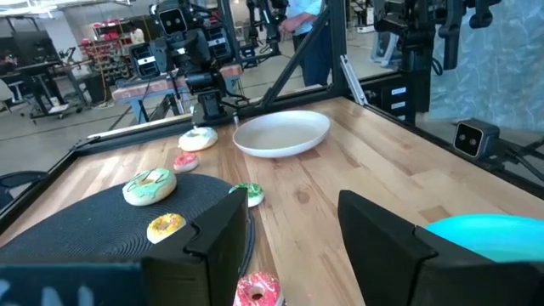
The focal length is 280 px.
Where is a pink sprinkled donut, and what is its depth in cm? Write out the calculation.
Position in the image: (185, 162)
Edge pixels: (174, 162), (197, 162)
Size in pixels = 197 − 174 = 23 px
Real size ≈ 4.5 cm
Distance from the camera = focal length × real size ÷ size in pixels = 280 × 4.5 ÷ 23 = 54.8 cm
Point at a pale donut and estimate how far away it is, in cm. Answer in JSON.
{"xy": [151, 185], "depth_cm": 44.1}
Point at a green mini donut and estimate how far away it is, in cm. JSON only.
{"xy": [256, 192], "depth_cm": 40.5}
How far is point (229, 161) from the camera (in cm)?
52.7
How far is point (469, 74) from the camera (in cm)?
210.4
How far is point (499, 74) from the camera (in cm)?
205.6
